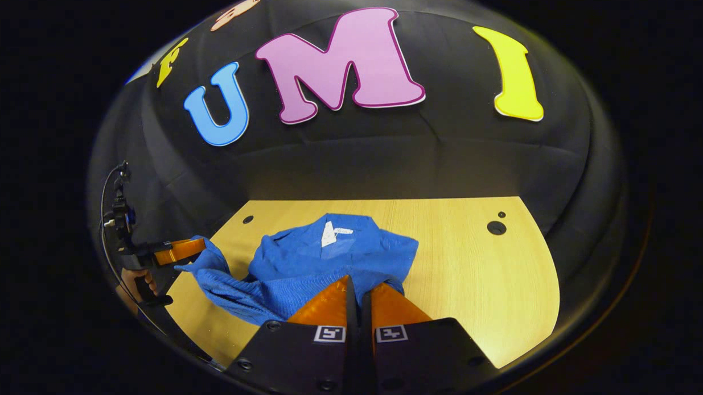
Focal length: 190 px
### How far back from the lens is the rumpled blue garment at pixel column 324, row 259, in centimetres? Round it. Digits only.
40

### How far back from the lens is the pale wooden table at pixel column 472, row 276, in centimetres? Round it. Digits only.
27

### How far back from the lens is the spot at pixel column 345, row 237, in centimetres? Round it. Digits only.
46

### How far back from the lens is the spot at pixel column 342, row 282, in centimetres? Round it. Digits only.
12

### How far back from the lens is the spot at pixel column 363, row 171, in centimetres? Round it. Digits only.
50

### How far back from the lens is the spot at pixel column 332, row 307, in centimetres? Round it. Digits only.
9

